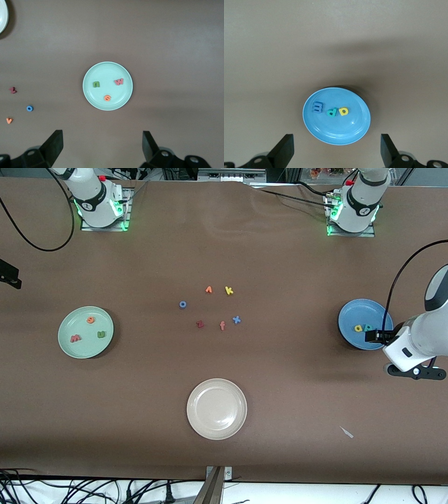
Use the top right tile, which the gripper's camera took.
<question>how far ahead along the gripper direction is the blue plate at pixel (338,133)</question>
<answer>0.29 m</answer>
